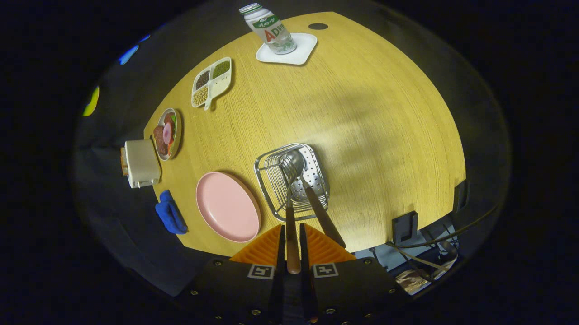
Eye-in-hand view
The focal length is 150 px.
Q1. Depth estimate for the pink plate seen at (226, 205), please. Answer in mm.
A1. About 318mm.

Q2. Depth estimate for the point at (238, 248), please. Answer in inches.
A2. About 13.3in.

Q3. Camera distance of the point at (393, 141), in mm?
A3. About 212mm.

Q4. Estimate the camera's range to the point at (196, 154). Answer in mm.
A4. About 343mm.

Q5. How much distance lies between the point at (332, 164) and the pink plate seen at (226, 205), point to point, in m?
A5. About 0.267m.

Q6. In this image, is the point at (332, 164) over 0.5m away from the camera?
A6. No.

